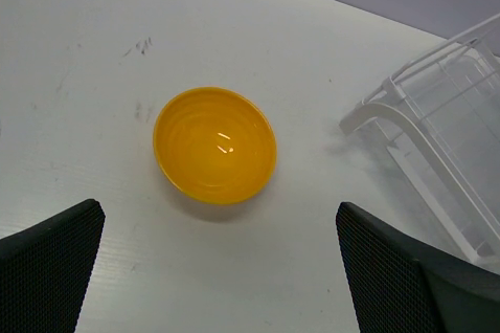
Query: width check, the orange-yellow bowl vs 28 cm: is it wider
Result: nope
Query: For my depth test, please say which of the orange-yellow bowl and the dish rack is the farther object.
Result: the dish rack
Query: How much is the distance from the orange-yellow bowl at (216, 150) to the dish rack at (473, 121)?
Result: ~39.6 cm
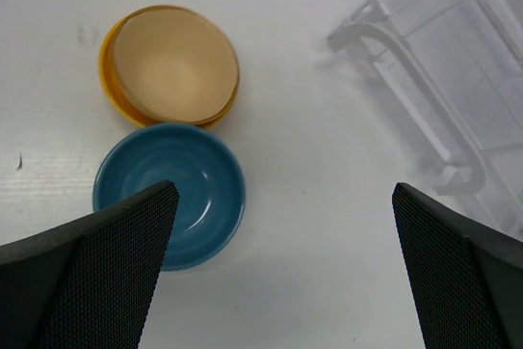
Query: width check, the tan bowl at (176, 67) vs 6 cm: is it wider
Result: yep
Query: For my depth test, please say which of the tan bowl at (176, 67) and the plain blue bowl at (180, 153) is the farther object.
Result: the tan bowl
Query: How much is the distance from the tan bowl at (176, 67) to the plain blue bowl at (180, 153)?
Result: ~10.3 cm
